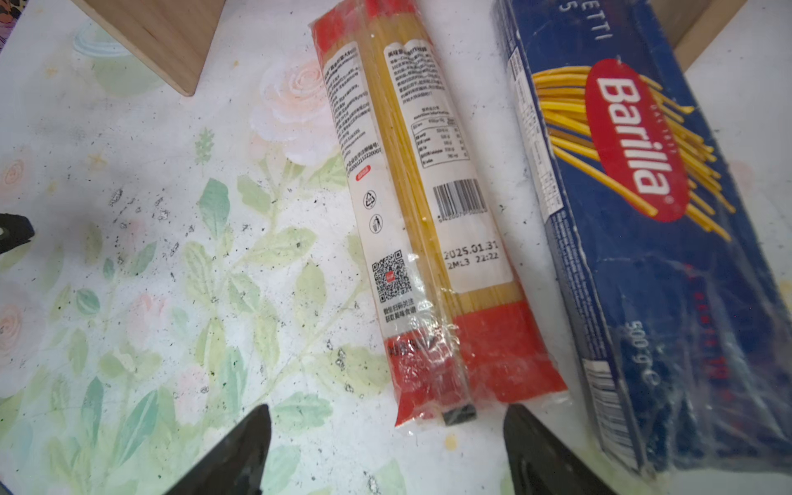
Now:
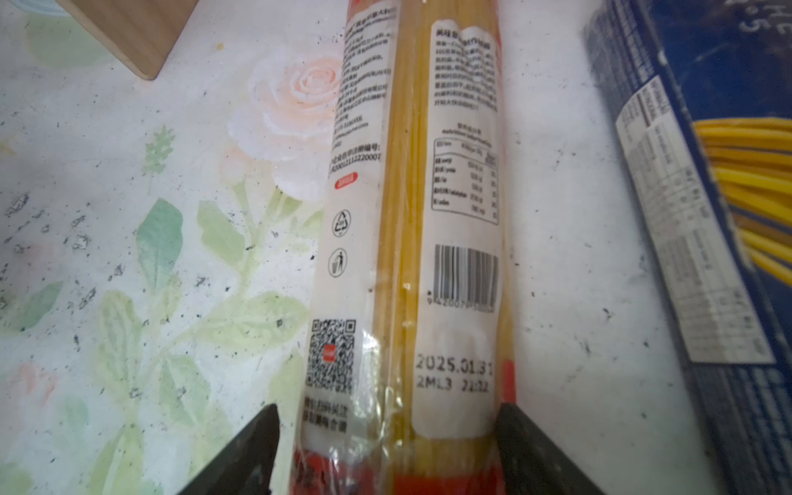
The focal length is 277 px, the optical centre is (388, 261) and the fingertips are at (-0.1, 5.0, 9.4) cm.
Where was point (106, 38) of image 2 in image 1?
[161, 70]
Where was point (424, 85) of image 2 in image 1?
[392, 93]
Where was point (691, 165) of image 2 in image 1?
[531, 102]
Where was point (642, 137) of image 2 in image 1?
[514, 88]
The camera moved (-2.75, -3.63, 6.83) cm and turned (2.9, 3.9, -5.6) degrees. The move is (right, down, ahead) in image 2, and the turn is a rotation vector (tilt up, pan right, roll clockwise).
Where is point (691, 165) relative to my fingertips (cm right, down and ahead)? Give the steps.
Match in image 1: (531, 102)
Lens distortion: small
With the camera's turn undone = (531, 102) rotated by (-2.9, -3.9, 5.6) degrees = (518, 138)
Parallax in x = 518 - 691 = -173 px
Pixels from centre = 518 - 388 = 130 px
Depth = (focal length * move right - pixels from centre * move ahead) / parallax = (277 * (-2.75) - 130 * 6.83) / (-173) = (-761.75 - 887.9) / (-173) = -1649.65 / (-173) = 9.5 cm
Right of the camera: about 10.4 cm
Down from the camera: about -3.1 cm
Offset = (right, down, depth) - fingertips = (10.4, -3.1, 9.5) - (-0.1, 5.0, 9.4) = (10.5, -8.1, 0.1) cm
Between the fingers? no
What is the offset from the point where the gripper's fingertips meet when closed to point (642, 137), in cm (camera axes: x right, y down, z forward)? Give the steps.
Match in image 1: (514, 88)
Lens distortion: small
With the camera's turn undone = (514, 88) rotated by (-2.9, -3.9, 5.6) degrees = (503, 123)
Parallax in x = 503 - 642 = -139 px
Pixels from centre = 503 - 388 = 115 px
Depth = (focal length * move right - pixels from centre * move ahead) / parallax = (277 * (-2.75) - 115 * 6.83) / (-139) = (-761.75 - 785.45) / (-139) = -1547.2 / (-139) = 11.1 cm
Right of the camera: about 10.2 cm
Down from the camera: about -4.8 cm
Offset = (right, down, depth) - fingertips = (10.2, -4.8, 11.1) - (-0.1, 5.0, 9.4) = (10.3, -9.8, 1.7) cm
Between the fingers? no
